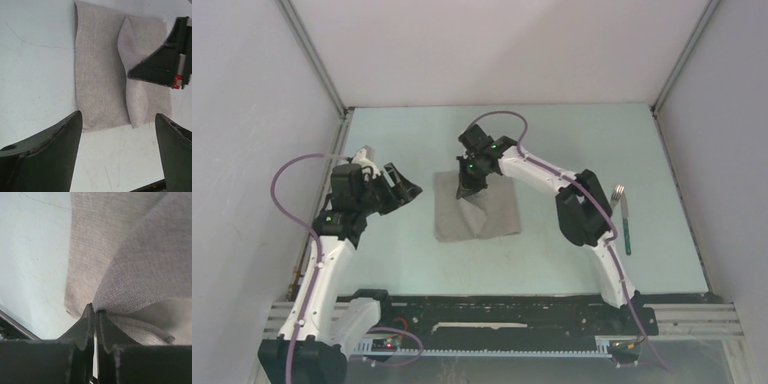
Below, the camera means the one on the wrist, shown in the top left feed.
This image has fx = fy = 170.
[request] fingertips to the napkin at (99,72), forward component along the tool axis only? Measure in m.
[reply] 0.178
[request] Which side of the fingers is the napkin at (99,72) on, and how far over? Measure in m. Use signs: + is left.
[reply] 0.038
